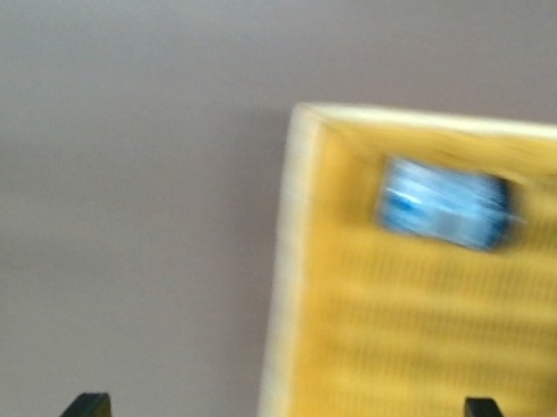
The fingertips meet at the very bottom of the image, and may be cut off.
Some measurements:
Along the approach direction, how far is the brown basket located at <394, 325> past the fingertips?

approximately 25.4 centimeters

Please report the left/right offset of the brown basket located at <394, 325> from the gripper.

right: 5.6 centimeters

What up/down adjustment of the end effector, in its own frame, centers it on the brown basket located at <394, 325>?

down: 6.4 centimeters

